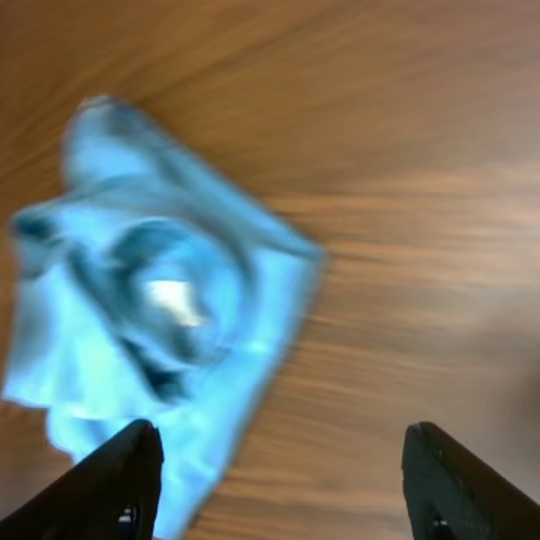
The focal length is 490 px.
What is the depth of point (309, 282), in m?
0.276
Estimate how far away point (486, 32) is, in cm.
22.6
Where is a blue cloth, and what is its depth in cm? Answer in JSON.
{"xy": [170, 275], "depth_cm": 29.1}
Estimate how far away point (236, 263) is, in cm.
28.2
